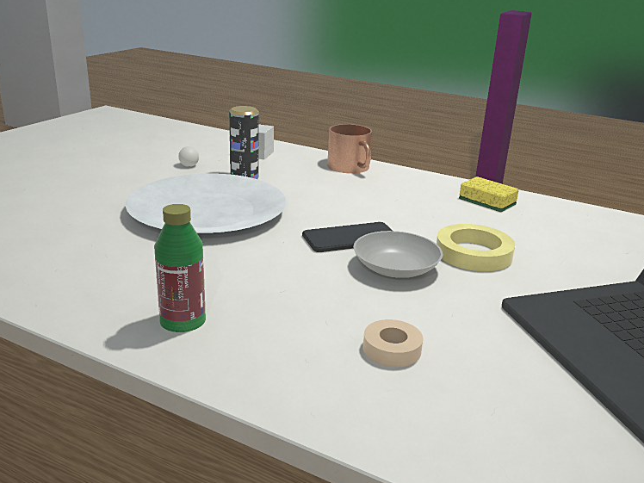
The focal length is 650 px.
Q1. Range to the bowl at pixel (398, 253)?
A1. From the lens, the bowl at pixel (398, 253) is about 95.4cm away.

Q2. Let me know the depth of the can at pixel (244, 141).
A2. The depth of the can at pixel (244, 141) is 116.9cm.

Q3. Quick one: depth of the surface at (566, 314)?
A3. The camera sees the surface at (566, 314) at a depth of 80.3cm.

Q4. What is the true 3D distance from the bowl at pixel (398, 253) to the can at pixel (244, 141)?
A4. A string stretched from the bowl at pixel (398, 253) to the can at pixel (244, 141) would measure 38.7cm.

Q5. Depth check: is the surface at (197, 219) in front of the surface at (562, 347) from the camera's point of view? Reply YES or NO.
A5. NO

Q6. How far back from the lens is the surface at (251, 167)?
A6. The range from the camera to the surface at (251, 167) is 119.5cm.

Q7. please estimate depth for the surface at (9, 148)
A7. The surface at (9, 148) lies at roughly 133.0cm from the camera.

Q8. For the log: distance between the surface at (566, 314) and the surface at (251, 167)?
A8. The Euclidean distance from the surface at (566, 314) to the surface at (251, 167) measures 62.8cm.

